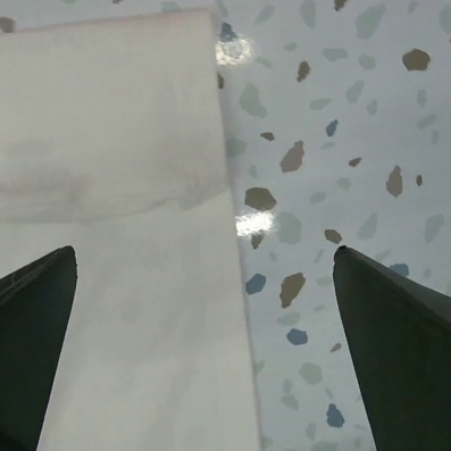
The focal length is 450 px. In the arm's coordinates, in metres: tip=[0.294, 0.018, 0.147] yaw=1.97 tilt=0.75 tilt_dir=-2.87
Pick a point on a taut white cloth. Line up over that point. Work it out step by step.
Taut white cloth: pixel (155, 390)
Where the gripper would land: (182, 204)
Offset right in the image ≈ -0.020 m
Offset up in the image ≈ -0.129 m
Image right, in the arm's axes = (cos(yaw), sin(yaw)) = (cos(1.97), sin(1.97)) = (-0.389, 0.921)
Image up, in the arm's axes = (-sin(yaw), cos(yaw)) = (-0.921, -0.389)
Move = offset right * image right + offset up * image up = -0.020 * (-0.389, 0.921) + (-0.129) * (-0.921, -0.389) = (0.127, 0.032) m
Target = tip + move = (0.294, 0.018) + (0.127, 0.032) = (0.421, 0.050) m
Length of the move = sqrt(0.127^2 + 0.032^2) = 0.131 m
Lined up already (within 0.02 m)? 0.131 >= 0.02, so no
